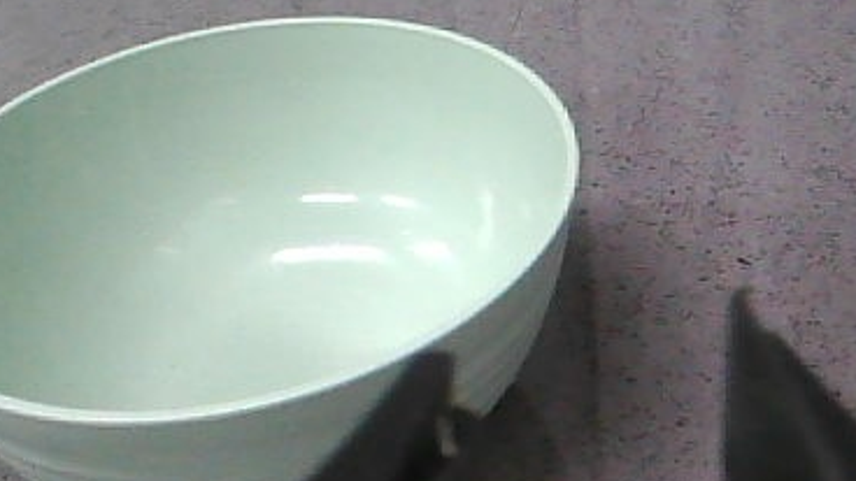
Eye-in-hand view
1. From the fingertips, how far forward (along the gripper axis) is the bowl at <180, 259>, in millimetres? A rough figure will do. Say it as you would aloud.
two hundred seventy-three millimetres
2. Side of the bowl at <180, 259> with respect to the end effector: left or right?
left
